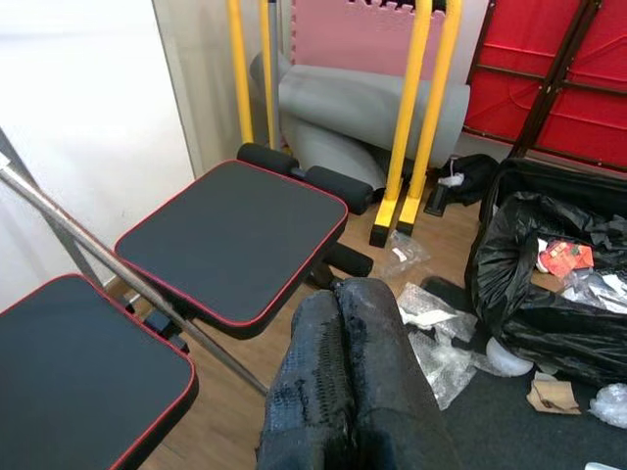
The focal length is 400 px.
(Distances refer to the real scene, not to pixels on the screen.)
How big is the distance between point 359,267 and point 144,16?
0.747 metres

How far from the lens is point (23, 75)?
72.6 cm

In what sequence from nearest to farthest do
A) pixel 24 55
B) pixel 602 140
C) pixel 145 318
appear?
pixel 145 318 → pixel 24 55 → pixel 602 140

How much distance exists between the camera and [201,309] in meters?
0.519

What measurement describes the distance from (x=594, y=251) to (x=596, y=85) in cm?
48.7

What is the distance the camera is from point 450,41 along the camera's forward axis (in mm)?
993

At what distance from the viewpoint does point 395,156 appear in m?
1.205

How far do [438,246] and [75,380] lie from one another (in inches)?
40.40

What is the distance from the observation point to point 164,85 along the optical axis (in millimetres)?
1012

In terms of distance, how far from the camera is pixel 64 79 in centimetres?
79.3

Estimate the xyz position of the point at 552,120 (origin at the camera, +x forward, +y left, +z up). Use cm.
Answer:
(121.2, -71.4, 34.6)

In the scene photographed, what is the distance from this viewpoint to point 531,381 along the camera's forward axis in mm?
906

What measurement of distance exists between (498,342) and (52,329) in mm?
821

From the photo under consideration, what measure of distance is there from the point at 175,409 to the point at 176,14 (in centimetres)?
102.7

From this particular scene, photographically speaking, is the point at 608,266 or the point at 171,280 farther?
the point at 608,266

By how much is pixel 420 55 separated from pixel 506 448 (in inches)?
36.15

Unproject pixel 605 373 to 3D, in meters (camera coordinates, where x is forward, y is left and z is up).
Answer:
(0.839, -0.607, -0.294)

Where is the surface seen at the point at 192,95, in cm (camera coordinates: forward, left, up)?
(121.1, 38.1, 42.2)

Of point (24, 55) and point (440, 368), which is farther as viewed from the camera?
point (440, 368)

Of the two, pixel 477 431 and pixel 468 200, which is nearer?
pixel 477 431

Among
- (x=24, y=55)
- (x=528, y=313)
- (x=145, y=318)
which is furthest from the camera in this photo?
(x=528, y=313)

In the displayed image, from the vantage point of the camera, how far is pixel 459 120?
1188 millimetres

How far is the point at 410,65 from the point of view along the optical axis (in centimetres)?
102.7
